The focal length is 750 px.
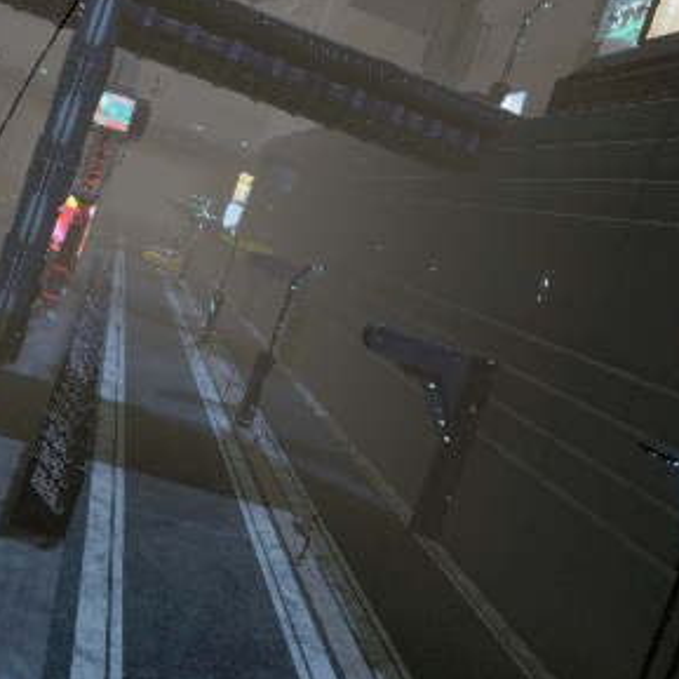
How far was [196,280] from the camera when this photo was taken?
200ft

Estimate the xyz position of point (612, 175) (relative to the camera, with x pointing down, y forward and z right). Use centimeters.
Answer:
(-399, 1825, 634)

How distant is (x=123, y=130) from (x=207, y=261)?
159 ft

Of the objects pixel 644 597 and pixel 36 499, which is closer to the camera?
pixel 36 499

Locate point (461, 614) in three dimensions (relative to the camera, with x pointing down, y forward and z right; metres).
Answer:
(5.63, 17.00, 2.44)

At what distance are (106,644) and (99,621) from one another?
0.54 meters

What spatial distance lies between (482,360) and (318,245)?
69.6ft

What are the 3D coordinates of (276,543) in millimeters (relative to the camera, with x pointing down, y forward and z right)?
(4279, 16726, -1452)

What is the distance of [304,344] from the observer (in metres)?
37.2

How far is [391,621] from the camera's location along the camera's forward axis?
15349 mm

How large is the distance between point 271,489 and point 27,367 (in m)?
8.33

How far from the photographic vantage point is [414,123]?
76.0 ft

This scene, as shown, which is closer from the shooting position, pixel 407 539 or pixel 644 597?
pixel 644 597

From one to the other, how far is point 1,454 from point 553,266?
1384cm

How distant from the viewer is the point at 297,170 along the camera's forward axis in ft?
154

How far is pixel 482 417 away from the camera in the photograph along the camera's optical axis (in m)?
20.4

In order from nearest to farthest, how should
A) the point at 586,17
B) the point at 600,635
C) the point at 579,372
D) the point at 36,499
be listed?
the point at 36,499, the point at 600,635, the point at 579,372, the point at 586,17

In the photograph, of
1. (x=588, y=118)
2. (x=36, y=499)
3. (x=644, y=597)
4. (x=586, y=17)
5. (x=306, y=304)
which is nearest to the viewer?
(x=36, y=499)

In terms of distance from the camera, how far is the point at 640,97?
18682 millimetres

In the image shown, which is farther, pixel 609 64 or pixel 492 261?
pixel 492 261

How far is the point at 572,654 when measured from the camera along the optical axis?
15.8 metres

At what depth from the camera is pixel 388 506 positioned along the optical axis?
875 inches

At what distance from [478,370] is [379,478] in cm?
618
